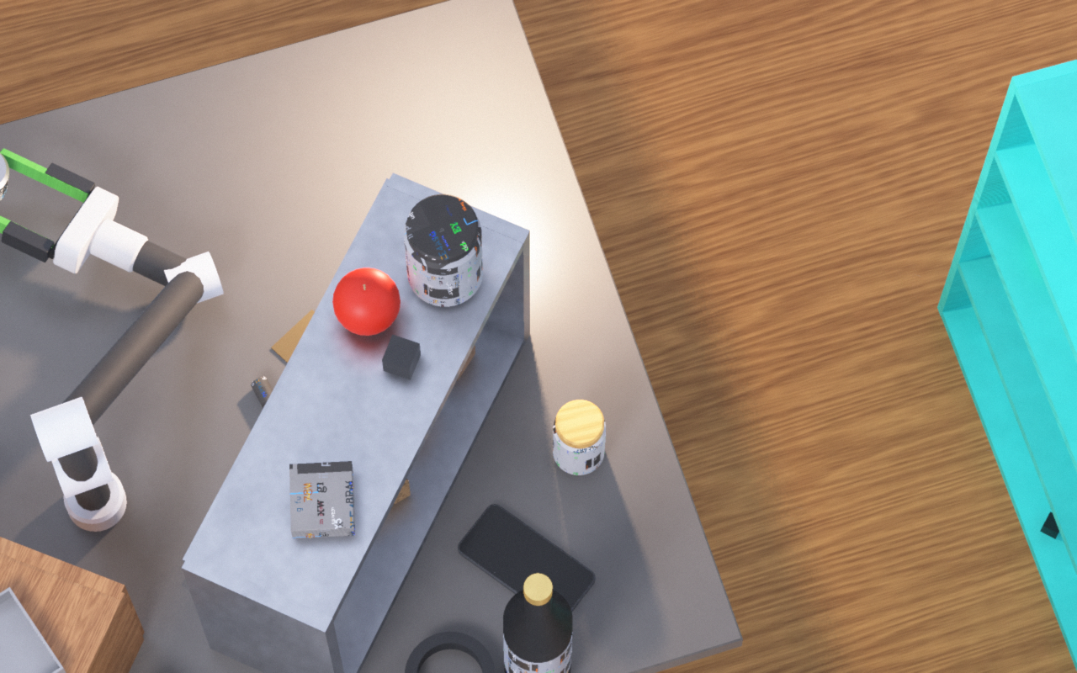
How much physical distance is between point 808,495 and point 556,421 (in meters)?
1.03

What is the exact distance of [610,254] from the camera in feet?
14.47

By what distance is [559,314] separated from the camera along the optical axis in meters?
3.48

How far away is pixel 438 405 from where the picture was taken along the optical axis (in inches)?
122.63

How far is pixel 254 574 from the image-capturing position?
3.04 metres

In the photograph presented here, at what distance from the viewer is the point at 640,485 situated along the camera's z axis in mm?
3391

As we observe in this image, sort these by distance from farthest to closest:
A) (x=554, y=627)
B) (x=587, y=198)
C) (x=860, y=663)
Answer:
1. (x=587, y=198)
2. (x=860, y=663)
3. (x=554, y=627)

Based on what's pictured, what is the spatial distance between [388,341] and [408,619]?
369 millimetres

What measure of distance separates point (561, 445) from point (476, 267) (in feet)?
1.01

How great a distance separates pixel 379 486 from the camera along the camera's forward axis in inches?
121.19

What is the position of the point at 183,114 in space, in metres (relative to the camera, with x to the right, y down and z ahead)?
(-0.441, -0.275, 3.580)

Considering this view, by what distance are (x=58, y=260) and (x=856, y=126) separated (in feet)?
5.06

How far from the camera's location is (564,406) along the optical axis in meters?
3.32

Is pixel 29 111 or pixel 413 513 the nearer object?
pixel 413 513

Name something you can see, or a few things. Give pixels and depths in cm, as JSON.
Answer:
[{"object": "block", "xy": [401, 357], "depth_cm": 310.2}, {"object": "box", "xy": [321, 500], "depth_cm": 304.4}]

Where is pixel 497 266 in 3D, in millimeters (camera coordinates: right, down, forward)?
(-45, -77, 3179)

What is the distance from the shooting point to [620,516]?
132.92 inches

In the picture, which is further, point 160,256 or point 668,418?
point 668,418
